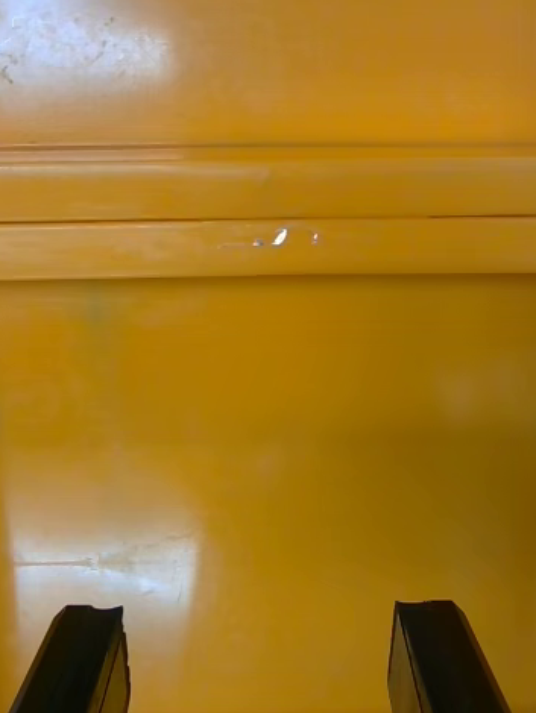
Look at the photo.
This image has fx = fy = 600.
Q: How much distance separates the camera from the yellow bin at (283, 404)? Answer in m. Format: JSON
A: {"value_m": 0.242}
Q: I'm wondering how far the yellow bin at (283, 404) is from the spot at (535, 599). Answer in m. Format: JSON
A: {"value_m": 0.152}
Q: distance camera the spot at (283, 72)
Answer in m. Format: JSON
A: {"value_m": 0.204}
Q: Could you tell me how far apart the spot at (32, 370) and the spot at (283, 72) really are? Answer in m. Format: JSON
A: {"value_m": 0.147}
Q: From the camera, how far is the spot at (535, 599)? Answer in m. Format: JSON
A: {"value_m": 0.274}
